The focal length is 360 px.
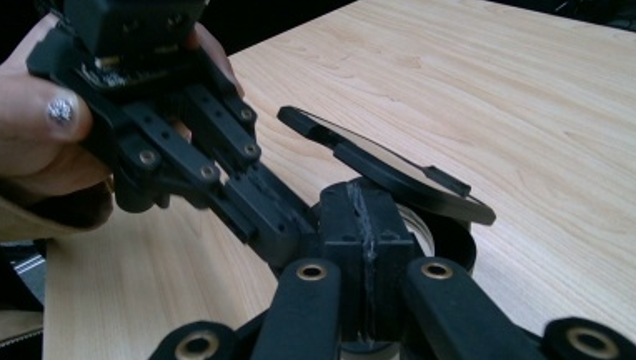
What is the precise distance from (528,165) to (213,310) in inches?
10.10

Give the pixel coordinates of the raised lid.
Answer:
[385,165]

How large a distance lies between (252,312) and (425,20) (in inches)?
17.76

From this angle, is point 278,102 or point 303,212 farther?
point 278,102

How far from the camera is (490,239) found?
240mm

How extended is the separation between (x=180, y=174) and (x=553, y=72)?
374 millimetres

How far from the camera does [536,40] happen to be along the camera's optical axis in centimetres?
40.8

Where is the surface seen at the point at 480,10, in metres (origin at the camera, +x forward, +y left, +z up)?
(0.492, -0.221, 0.230)

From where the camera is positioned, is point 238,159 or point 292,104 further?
point 292,104

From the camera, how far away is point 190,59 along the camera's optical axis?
0.179m

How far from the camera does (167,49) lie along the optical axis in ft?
0.569

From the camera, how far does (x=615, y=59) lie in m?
0.355

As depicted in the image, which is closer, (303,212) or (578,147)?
(303,212)

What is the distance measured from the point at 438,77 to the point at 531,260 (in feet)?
0.775

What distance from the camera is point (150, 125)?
0.504 feet

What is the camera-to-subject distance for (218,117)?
0.565 feet

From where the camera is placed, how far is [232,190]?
0.499 ft

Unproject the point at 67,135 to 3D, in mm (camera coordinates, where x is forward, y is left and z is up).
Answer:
(150, 104, 18)
